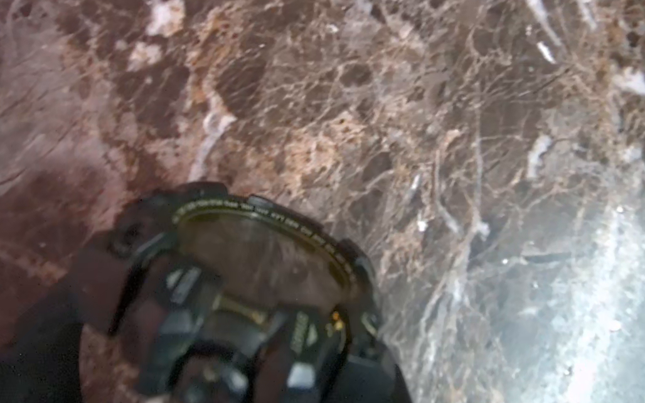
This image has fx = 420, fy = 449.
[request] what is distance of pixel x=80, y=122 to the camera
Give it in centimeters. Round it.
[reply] Approximately 14 cm.
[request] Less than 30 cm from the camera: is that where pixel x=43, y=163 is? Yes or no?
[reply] Yes.
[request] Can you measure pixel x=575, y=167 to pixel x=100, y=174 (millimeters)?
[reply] Approximately 156 mm.
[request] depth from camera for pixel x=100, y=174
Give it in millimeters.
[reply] Approximately 139 mm.
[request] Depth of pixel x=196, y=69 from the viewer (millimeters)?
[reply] Approximately 140 mm.
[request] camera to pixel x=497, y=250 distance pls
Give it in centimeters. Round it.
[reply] Approximately 14 cm.
